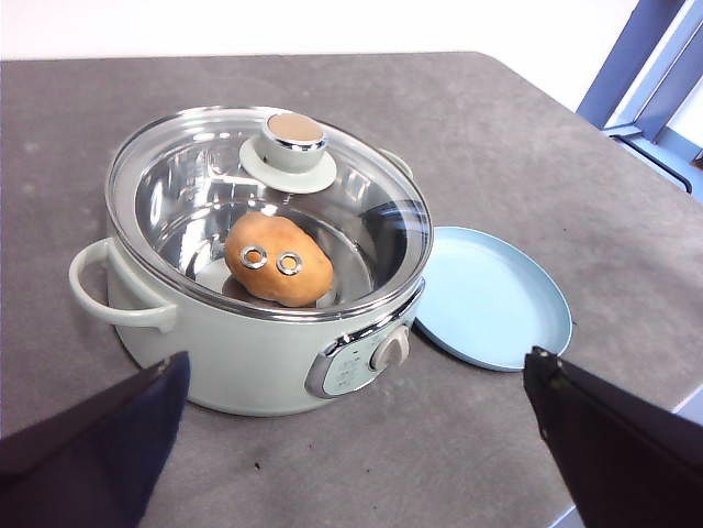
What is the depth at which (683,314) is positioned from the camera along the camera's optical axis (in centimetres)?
64.0

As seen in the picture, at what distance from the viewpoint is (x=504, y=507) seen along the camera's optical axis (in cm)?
39.5

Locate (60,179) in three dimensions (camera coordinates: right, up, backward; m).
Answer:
(-0.308, 0.087, -0.517)

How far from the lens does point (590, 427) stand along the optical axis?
10.3cm

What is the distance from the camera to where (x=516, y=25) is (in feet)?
3.87

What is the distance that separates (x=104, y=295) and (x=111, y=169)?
5.54 inches

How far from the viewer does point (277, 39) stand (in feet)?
2.81

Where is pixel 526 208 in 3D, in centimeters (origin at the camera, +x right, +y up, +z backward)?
(24.1, 8.1, -72.1)

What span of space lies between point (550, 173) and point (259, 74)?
19.59 inches

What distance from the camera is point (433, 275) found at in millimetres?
559

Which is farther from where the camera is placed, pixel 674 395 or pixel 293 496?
pixel 674 395

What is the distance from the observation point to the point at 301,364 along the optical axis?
1.076 ft

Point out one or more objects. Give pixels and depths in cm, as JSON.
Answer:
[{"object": "orange-brown potato", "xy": [278, 257], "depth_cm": 37.3}, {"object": "steamer", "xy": [265, 318], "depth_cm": 29.6}]

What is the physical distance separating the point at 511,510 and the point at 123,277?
13.18 inches

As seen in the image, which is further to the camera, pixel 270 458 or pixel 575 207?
pixel 575 207

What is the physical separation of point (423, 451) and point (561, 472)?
1.025 feet

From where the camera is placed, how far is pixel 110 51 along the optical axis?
71.7cm

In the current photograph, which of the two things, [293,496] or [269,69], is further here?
[269,69]
